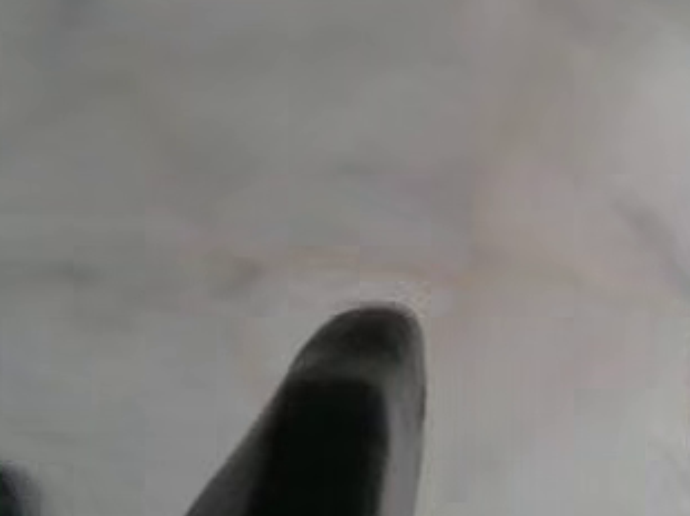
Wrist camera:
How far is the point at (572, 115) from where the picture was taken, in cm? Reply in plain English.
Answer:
The point at (572, 115) sits 83.5 centimetres from the camera.
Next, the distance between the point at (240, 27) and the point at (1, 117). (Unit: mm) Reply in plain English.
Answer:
The distance from the point at (240, 27) to the point at (1, 117) is 246 millimetres.
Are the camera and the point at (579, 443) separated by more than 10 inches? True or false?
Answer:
True
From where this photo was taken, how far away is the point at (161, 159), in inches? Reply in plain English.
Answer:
The estimated depth of the point at (161, 159) from the camera is 34.8 inches.
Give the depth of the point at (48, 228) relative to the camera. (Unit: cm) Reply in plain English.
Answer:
Seen from the camera, the point at (48, 228) lies at a depth of 88.2 centimetres.
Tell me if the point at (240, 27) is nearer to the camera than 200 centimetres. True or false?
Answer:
True
